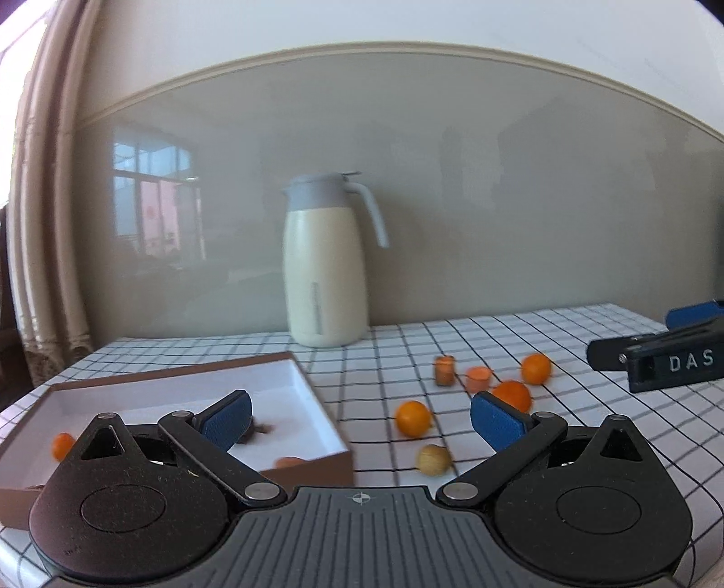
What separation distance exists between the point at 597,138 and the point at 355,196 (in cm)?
58.7

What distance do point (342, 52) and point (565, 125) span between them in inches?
19.56

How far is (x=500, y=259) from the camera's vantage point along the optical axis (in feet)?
2.05

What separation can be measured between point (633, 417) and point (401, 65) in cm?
68.5

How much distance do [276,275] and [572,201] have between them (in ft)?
2.08

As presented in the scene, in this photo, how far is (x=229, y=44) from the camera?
515mm

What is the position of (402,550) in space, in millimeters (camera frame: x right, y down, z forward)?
(7, 39, 45)

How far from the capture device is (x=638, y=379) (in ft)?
0.39

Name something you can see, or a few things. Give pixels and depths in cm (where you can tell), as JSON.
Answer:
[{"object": "pale round fruit", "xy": [434, 459], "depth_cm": 22.8}, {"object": "curtain", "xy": [41, 226]}, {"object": "brown box", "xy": [337, 462], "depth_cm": 20.9}]

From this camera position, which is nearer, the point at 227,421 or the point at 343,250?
the point at 227,421

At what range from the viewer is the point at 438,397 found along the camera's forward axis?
0.36 metres

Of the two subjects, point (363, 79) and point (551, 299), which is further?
point (551, 299)

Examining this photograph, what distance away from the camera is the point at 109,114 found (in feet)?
1.73

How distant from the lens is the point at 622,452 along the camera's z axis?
0.225 ft

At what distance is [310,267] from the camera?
0.50 metres

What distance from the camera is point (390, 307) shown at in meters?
0.64

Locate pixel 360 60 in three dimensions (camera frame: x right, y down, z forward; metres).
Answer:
(-0.002, -0.494, 0.530)
